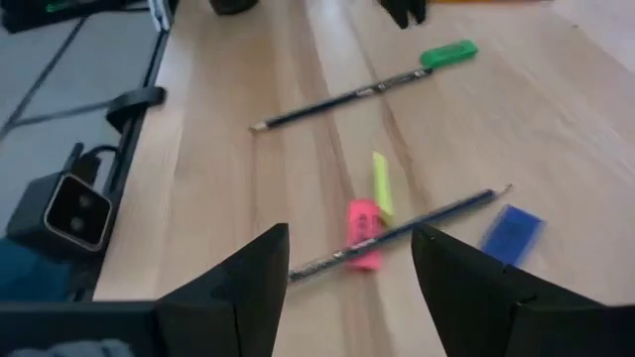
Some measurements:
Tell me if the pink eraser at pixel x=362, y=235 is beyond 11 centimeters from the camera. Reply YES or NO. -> YES
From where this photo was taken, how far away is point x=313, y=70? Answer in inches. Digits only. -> 12.7
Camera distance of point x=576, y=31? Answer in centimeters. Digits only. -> 29.2
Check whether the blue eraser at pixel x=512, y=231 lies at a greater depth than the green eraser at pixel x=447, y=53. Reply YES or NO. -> NO
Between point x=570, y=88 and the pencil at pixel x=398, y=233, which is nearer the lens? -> pencil at pixel x=398, y=233
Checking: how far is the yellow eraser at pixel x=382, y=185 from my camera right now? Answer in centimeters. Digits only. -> 21.2
